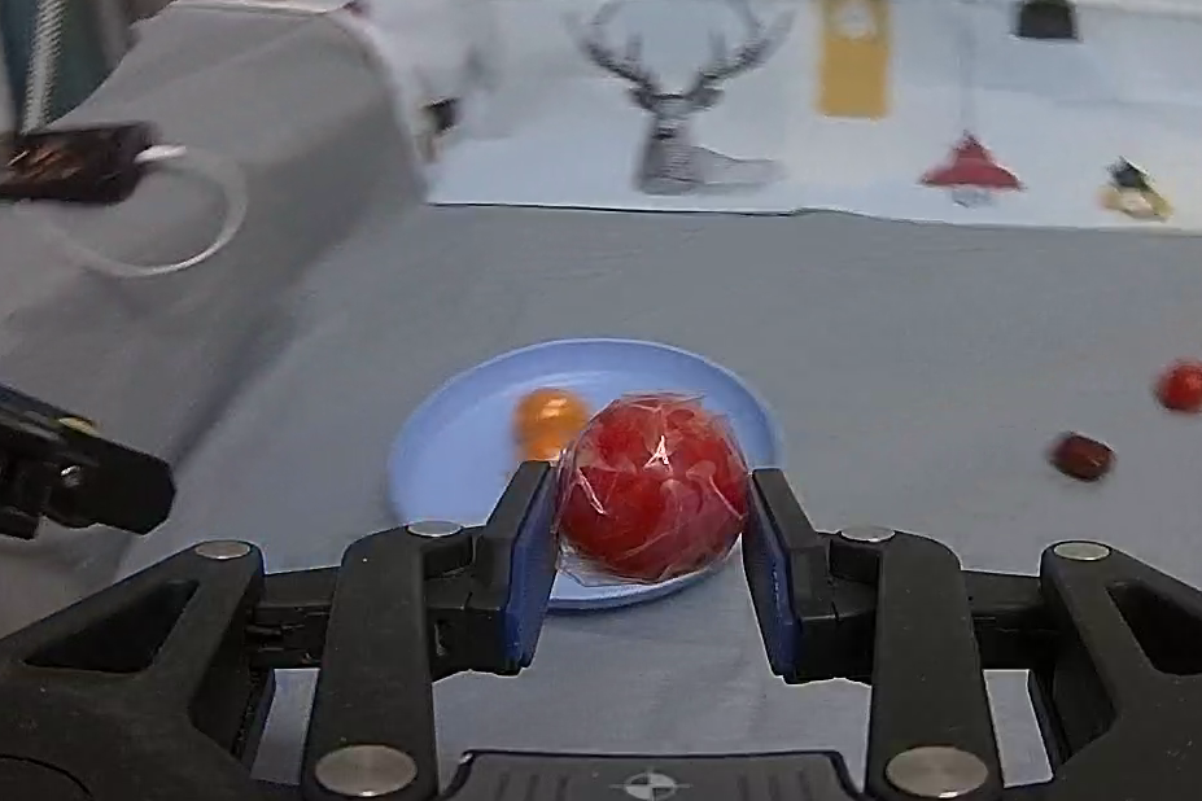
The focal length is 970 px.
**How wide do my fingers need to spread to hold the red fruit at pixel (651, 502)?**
2.7cm

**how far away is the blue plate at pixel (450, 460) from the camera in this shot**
50.8cm

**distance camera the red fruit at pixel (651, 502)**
13.0cm

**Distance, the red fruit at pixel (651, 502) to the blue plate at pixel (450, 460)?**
40.1cm

